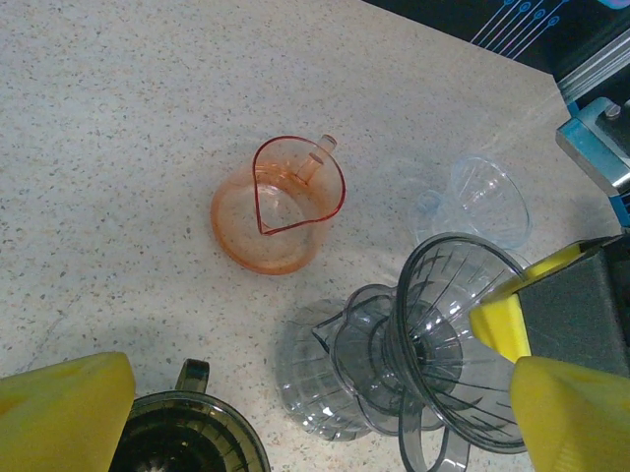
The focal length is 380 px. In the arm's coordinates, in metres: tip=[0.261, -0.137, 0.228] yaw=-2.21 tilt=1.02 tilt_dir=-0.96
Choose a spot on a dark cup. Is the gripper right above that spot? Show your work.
Dark cup: at (188, 433)
Spot straight below the gripper: (205, 403)
Offset right in the picture: about -0.002 m
Offset up in the picture: about -0.014 m
Picture right, in the arm's axes = (cos(yaw), sin(yaw)) = (cos(-2.21), sin(-2.21)) = (-0.597, -0.803)
Picture up, in the arm's axes = (-sin(yaw), cos(yaw)) = (0.803, -0.597)
Move = offset right * picture right + offset up * picture up = -0.002 * (-0.597, -0.803) + (-0.014) * (0.803, -0.597) = (-0.010, 0.010) m
Target = tip + move = (0.261, -0.137) + (-0.010, 0.010) = (0.251, -0.127) m
Length of the move = sqrt((-0.010)^2 + 0.010^2) = 0.014 m
Lined up (within 0.02 m)? 0.014 < 0.02, so yes
